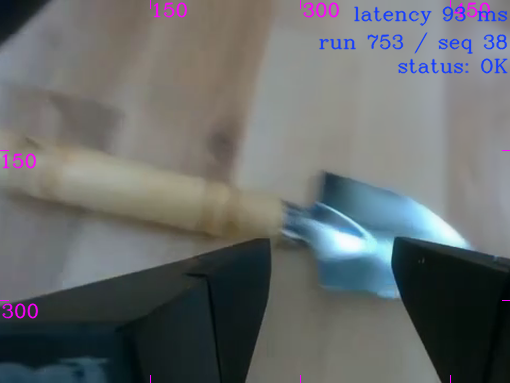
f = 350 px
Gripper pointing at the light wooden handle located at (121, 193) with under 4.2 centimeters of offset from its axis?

no

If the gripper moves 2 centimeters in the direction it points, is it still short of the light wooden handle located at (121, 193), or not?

no

